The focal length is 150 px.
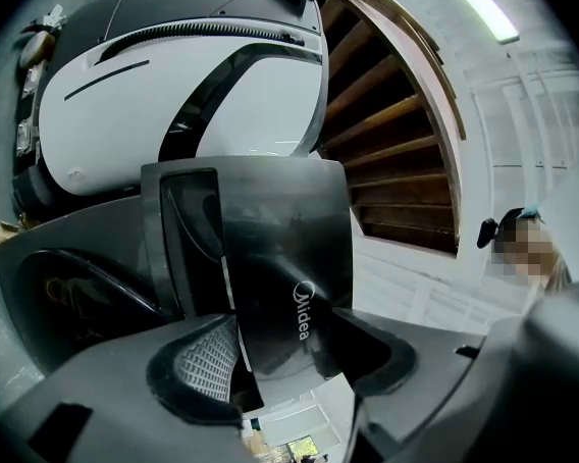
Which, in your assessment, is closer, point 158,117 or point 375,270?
point 158,117

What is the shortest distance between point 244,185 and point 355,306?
3.010 m

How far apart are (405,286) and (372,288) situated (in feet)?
1.844

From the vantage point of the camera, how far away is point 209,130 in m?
0.293

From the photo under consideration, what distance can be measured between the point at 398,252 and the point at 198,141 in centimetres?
191.6

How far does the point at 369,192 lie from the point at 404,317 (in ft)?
5.513

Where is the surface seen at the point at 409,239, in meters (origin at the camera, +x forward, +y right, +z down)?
(1.530, 1.373, 0.082)

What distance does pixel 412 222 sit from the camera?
1340 millimetres

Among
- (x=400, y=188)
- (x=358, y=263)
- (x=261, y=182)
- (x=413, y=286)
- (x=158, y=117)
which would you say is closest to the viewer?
(x=261, y=182)

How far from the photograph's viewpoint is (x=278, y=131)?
1.197 ft

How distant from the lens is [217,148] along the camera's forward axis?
0.340 metres

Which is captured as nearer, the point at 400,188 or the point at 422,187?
the point at 422,187

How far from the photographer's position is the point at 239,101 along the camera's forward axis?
0.913ft

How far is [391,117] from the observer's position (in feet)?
2.949

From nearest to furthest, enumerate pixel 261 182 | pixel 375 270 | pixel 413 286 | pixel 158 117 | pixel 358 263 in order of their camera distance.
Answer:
1. pixel 261 182
2. pixel 158 117
3. pixel 413 286
4. pixel 375 270
5. pixel 358 263

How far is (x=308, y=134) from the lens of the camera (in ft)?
1.324

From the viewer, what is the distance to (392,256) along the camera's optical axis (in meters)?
1.579

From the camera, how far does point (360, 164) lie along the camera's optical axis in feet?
4.977

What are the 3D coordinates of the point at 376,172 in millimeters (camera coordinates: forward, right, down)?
(1354, 853, -573)

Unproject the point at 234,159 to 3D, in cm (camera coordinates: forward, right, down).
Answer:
(7.0, -2.7, -3.6)

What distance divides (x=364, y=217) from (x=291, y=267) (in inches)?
84.27

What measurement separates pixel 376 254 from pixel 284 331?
6.748 ft

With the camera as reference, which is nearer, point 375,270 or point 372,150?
point 372,150
